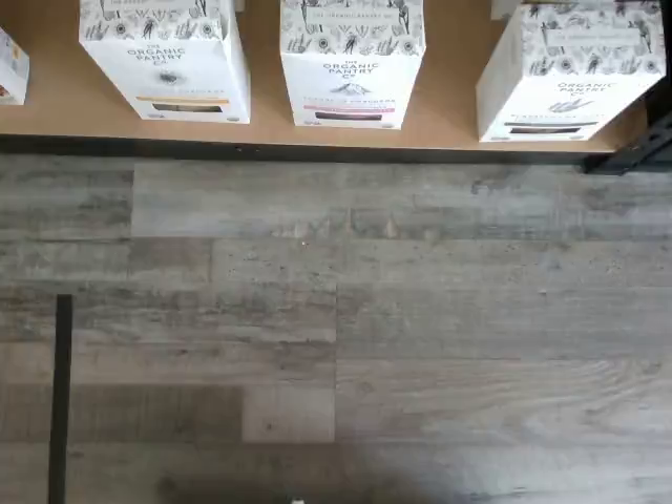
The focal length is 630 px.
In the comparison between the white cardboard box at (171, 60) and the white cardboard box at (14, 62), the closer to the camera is the white cardboard box at (171, 60).
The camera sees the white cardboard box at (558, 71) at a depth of 21 inches.
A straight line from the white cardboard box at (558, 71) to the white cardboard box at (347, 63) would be 7 inches long.
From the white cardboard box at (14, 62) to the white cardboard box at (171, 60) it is 9 inches.
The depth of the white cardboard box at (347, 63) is 21 inches.
